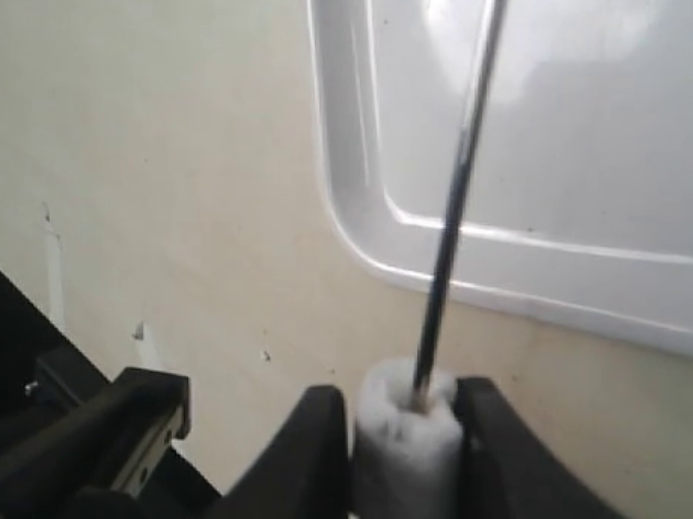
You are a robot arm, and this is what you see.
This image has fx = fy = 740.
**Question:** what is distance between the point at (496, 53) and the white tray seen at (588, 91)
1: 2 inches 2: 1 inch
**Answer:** 2: 1 inch

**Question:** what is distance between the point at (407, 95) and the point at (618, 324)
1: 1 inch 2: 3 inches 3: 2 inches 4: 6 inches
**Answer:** 2: 3 inches

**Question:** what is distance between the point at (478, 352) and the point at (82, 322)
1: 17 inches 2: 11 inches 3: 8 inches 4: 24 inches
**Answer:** 2: 11 inches

